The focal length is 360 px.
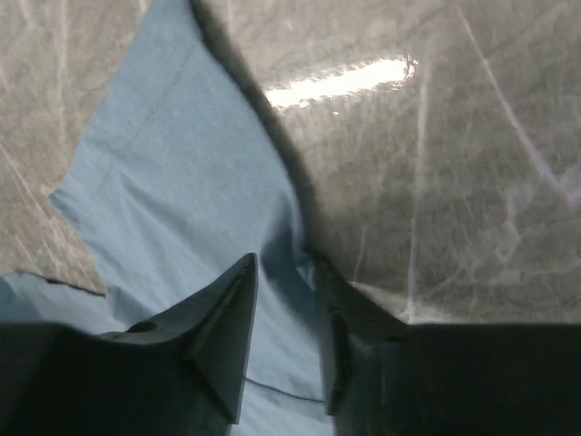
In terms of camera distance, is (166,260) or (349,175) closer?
(349,175)

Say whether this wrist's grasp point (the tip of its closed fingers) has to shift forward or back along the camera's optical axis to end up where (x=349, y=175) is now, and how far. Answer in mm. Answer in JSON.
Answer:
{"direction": "back", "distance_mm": 24}

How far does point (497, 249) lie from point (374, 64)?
0.07 m

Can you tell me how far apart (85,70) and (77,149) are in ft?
0.17

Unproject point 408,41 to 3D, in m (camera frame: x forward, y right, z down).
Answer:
(0.097, 0.030, -0.048)

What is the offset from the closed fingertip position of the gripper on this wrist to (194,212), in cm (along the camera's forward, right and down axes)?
(2.6, -4.5, -2.0)

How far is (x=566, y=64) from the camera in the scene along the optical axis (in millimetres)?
82

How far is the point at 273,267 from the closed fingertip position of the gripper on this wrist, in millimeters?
10

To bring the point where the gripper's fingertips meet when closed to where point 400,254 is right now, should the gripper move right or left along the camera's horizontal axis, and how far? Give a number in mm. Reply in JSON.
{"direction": "right", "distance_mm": 42}

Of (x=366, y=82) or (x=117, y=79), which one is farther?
(x=117, y=79)

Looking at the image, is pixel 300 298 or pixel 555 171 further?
pixel 300 298

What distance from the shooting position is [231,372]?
9.2 centimetres

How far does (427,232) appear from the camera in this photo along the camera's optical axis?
0.392 feet

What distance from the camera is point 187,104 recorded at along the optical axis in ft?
0.48

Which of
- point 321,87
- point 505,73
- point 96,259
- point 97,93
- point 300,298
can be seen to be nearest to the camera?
point 505,73

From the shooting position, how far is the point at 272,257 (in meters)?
0.16

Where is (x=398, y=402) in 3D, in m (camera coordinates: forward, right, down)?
(0.034, 0.010, 0.018)

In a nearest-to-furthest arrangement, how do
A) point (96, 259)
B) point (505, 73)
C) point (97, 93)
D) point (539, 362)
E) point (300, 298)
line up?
point (539, 362), point (505, 73), point (300, 298), point (97, 93), point (96, 259)

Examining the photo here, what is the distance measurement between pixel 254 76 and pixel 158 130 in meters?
0.06

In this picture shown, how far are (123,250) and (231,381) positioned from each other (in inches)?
6.82

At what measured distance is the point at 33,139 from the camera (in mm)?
238

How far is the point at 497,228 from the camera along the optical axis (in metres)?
0.11

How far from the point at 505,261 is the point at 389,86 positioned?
0.06 metres

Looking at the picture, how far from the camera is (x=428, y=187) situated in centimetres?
11.2

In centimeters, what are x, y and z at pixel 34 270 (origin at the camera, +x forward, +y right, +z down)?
(36.7, -27.5, 5.6)

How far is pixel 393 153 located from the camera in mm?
114

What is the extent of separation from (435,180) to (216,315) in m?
0.07
